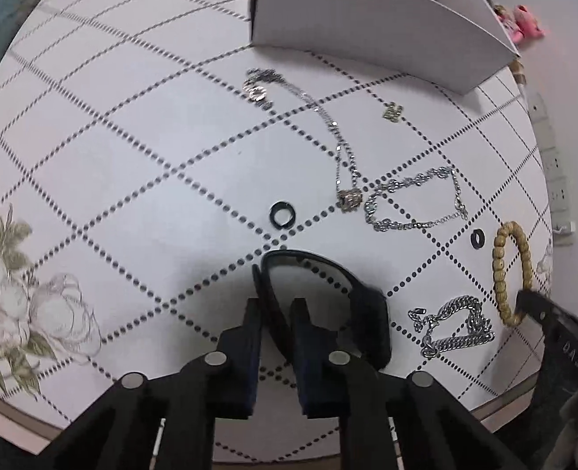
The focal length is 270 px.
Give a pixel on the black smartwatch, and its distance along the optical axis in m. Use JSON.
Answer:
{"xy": [330, 288], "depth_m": 0.137}

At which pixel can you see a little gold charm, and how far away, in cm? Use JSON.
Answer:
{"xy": [392, 112], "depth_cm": 15.6}

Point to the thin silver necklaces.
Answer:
[410,200]

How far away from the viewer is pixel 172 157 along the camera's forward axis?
5.01 inches

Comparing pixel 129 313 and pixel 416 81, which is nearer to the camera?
pixel 129 313

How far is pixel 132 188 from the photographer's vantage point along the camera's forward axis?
122 mm

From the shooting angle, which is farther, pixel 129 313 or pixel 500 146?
pixel 500 146

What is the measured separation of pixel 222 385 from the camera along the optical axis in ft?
0.214

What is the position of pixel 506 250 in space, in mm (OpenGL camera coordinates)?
(177, -13, -168)

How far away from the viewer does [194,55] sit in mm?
134

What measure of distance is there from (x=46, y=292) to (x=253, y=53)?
0.191 meters

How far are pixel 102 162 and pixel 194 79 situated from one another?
0.071m

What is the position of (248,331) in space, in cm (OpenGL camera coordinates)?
(-1.4, -3.4, -9.0)

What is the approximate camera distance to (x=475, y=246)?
0.160m

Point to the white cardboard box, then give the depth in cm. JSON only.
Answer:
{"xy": [360, 27], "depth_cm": 12.4}

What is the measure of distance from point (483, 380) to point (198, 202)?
0.248 metres

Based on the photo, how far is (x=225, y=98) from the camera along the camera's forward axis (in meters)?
0.135

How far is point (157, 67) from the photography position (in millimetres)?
129

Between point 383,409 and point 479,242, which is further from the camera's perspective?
point 479,242

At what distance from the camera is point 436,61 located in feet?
0.470

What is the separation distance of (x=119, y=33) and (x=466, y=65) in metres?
0.252
